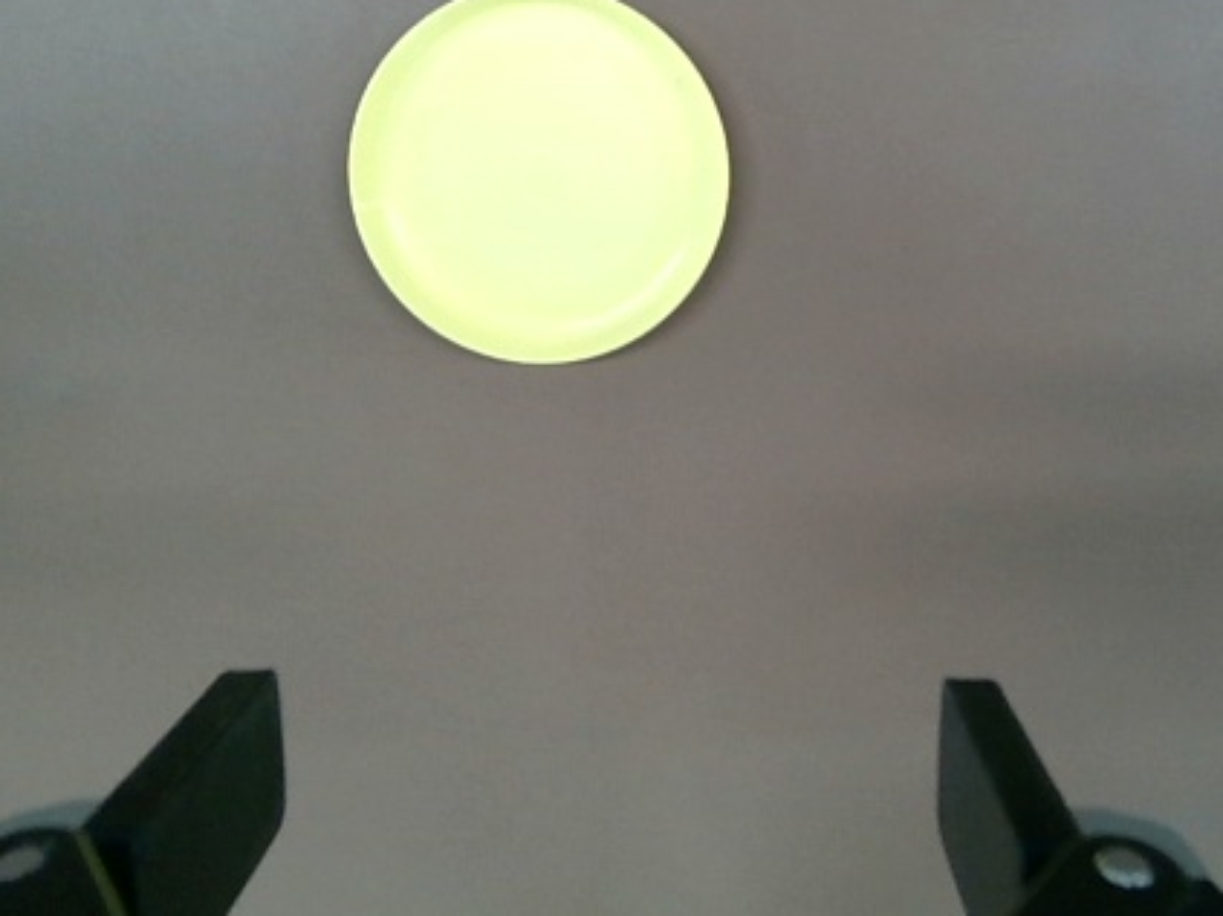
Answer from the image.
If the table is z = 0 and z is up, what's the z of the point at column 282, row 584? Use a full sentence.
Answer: Relative to the table, the height of the point at column 282, row 584 is 0.000 metres.
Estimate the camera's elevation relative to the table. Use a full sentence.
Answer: The camera is 0.565 metres above the table.
